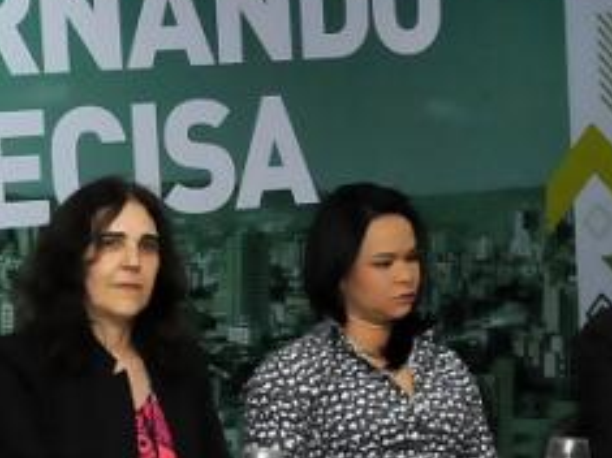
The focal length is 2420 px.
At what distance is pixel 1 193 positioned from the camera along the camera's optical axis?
19.0 feet

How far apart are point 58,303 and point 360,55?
6.43 ft

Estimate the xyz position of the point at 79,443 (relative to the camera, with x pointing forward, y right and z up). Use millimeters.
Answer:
(4417, -415, -394)

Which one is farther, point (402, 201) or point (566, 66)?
point (566, 66)

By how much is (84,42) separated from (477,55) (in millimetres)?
1115

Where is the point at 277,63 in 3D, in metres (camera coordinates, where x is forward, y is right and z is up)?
(6.17, -0.07, 0.42)

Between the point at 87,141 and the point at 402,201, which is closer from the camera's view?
the point at 402,201

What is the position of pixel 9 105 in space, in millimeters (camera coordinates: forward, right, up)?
(5792, -711, 297)

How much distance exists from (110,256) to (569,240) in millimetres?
2321

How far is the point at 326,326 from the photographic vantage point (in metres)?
4.72

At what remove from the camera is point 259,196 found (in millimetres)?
6120

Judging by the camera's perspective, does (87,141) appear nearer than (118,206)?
No

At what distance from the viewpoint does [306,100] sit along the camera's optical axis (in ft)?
20.3

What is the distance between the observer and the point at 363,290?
15.4 ft

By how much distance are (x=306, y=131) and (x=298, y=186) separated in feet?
0.47

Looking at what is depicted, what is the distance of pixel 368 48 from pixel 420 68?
16cm

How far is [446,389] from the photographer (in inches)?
186

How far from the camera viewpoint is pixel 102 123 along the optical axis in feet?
19.4

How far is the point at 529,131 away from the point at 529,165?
0.09m

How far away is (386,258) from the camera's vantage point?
4.69m

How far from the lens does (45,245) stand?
4.54m
